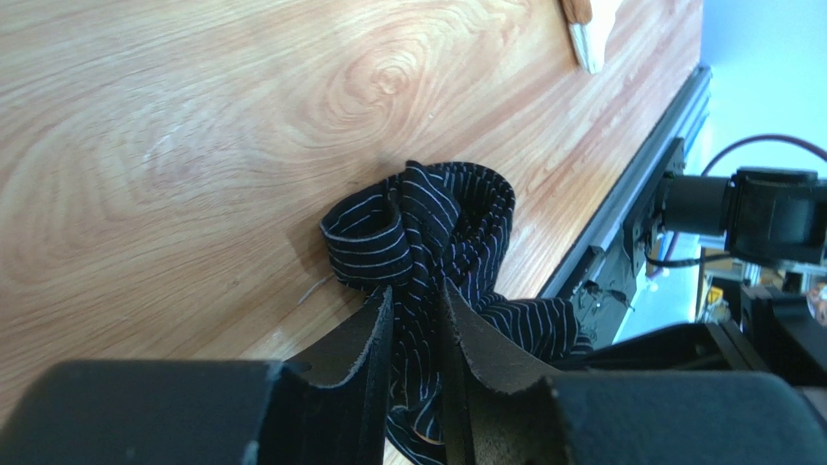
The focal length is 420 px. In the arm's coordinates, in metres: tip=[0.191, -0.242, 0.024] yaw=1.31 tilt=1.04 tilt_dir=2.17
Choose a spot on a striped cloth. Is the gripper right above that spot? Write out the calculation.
Striped cloth: pixel (417, 231)
Spot straight below the gripper: (417, 289)
Offset right in the picture ≈ 0.003 m
Offset up in the picture ≈ 0.020 m
Picture right, in the arm's axes = (cos(yaw), sin(yaw)) = (cos(1.31), sin(1.31)) = (0.258, 0.966)
Picture up, in the arm's axes = (-sin(yaw), cos(yaw)) = (-0.966, 0.258)
Move = offset right · picture right + offset up · picture up = 0.003 · (0.258, 0.966) + 0.020 · (-0.966, 0.258) = (-0.019, 0.008) m
Target = tip + move = (0.191, -0.242) + (-0.019, 0.008) = (0.172, -0.234) m
Length of the move = √((-0.019)² + 0.008²) = 0.021 m
Lined up (within 0.02 m)? 0.021 ≥ 0.02, so no
